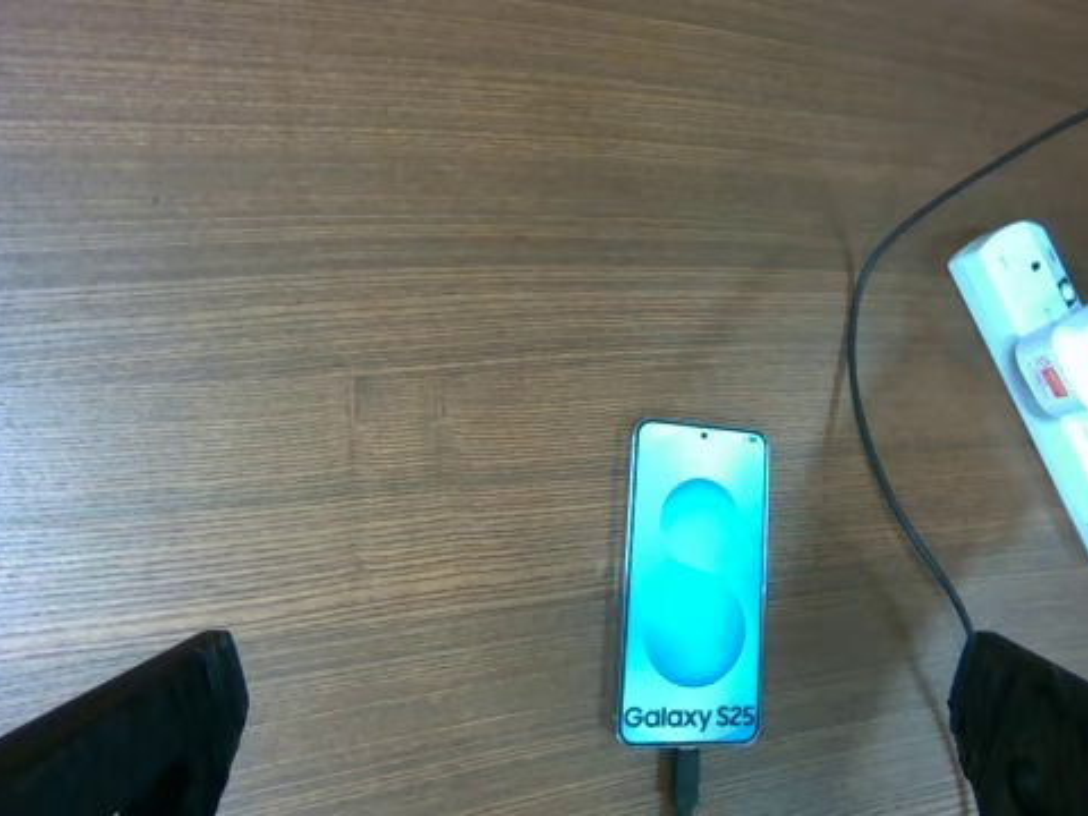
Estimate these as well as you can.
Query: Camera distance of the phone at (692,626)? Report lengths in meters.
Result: Its depth is about 0.338 m.
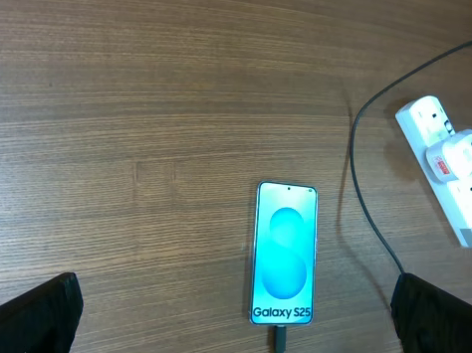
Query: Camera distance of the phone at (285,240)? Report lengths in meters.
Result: Its depth is about 0.343 m.
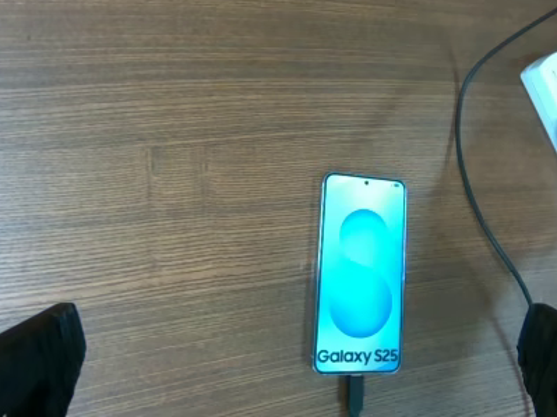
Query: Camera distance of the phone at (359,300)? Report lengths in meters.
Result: Its depth is about 0.337 m.
